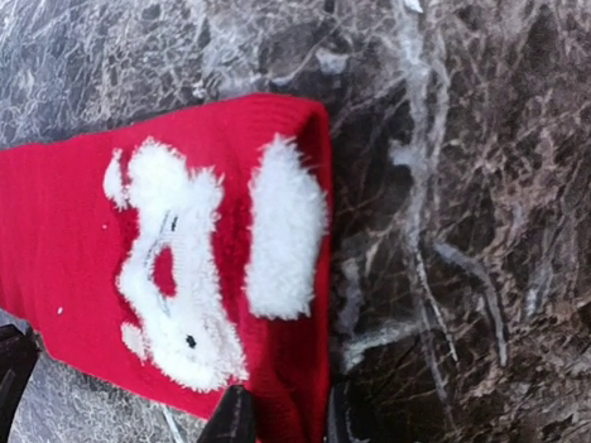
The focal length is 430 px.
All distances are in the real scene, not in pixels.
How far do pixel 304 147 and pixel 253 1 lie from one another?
0.118 feet

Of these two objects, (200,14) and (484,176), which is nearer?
(484,176)

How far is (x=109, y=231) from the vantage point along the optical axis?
0.119 meters

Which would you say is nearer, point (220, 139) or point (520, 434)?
point (520, 434)

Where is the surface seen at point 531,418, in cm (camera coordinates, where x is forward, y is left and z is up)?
(6.7, -4.5, -3.6)

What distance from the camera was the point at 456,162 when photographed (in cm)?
7.0

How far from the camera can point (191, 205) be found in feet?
0.323

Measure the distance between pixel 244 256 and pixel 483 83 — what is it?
0.058 metres

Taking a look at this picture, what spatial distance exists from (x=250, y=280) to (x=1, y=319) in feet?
0.645

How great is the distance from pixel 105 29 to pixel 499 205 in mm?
117

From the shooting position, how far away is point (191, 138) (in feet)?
0.316

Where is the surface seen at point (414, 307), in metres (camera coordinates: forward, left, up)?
(0.078, -0.022, -0.016)

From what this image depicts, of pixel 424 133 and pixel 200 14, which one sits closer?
pixel 424 133

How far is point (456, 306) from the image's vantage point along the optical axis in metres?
0.073

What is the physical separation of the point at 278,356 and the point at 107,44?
0.100 metres

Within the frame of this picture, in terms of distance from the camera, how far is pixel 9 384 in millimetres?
159

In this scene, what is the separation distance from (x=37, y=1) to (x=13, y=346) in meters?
0.148

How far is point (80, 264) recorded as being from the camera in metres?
0.131

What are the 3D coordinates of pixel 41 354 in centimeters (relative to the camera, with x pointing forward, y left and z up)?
(17.6, 12.3, -6.2)

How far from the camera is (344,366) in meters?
0.088

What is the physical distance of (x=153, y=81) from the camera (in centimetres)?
10.5
